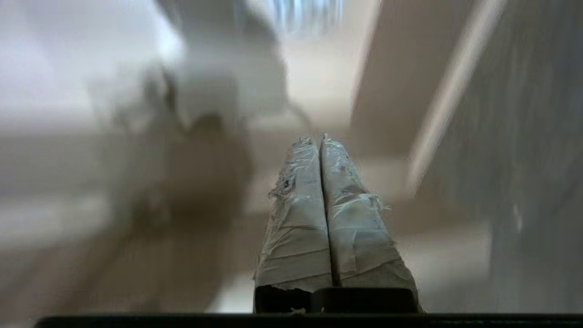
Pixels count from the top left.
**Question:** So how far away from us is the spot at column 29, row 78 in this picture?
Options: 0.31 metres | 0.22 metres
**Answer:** 0.22 metres

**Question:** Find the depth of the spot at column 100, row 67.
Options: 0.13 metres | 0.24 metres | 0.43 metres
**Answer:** 0.24 metres

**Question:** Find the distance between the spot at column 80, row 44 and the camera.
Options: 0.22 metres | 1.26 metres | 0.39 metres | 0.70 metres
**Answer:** 0.22 metres

